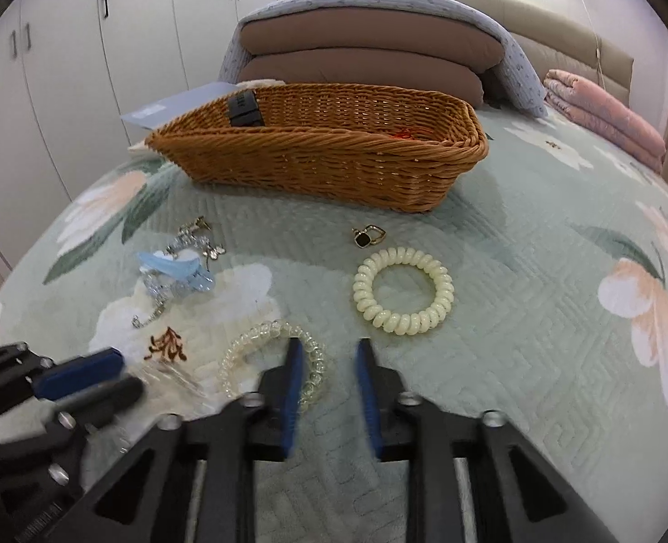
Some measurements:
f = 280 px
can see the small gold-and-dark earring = Yes
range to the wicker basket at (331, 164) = 17.0 cm
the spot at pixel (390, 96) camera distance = 26.0 cm
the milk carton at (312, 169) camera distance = No milk carton in this image
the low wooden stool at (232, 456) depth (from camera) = Not in frame
